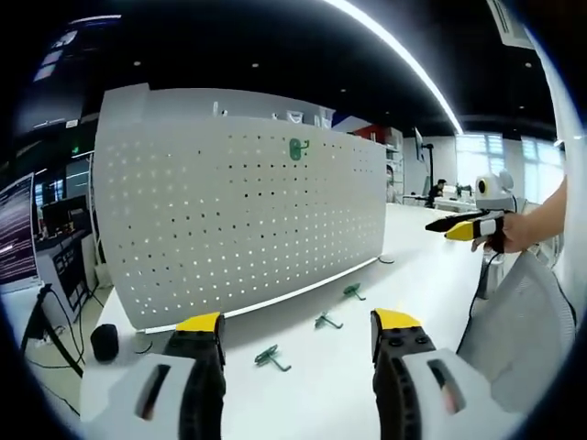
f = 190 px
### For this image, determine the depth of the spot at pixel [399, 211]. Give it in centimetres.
Roughly 150.8 cm.

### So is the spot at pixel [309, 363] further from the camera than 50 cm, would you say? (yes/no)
No.

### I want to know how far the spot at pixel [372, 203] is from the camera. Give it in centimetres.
Roughly 53.3 cm.

